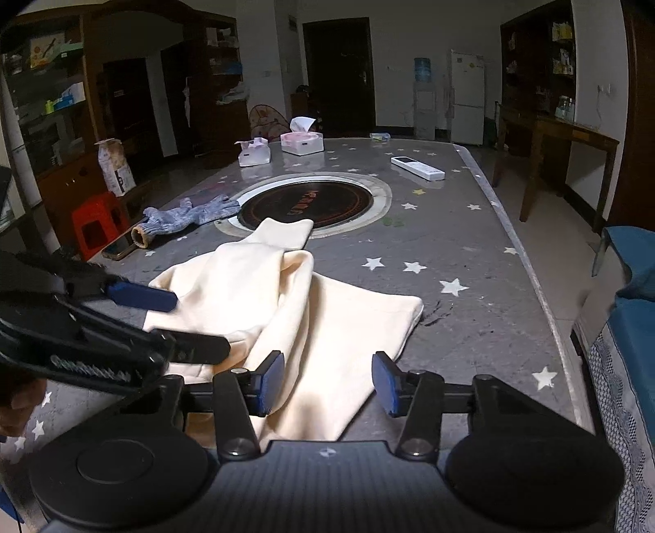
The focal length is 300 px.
white remote (x, y) ... [418, 167]
farther from lens, pixel [337, 216] or pixel [360, 78] ... Pixel [360, 78].
the blue-grey knit glove z-depth ... 49.1cm.
phone pixel ... [118, 248]
